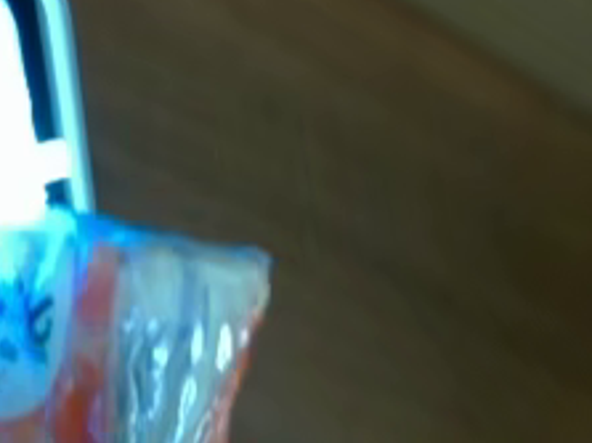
what depth is point column 317, row 322 at
a. 15.4cm
b. 31.1cm
b.
Can you tell me which is farther away, point column 574, row 415 or point column 298, row 147?
a. point column 298, row 147
b. point column 574, row 415
b.
For my depth test, please say which of point column 83, row 126 and point column 349, row 205 is the farther object.
a. point column 349, row 205
b. point column 83, row 126
a.
Give me the depth of point column 532, row 309.
a. 73.2cm
b. 39.9cm
b.
